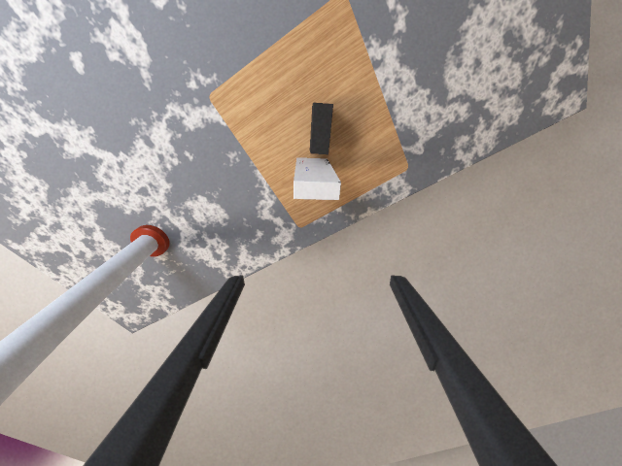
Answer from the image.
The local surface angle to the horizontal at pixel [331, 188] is 0°.
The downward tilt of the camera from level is 62°.
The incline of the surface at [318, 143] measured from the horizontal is 0°.
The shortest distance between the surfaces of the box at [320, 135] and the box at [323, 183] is 0.7 inches.
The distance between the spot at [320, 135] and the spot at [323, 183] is 6.3 inches.
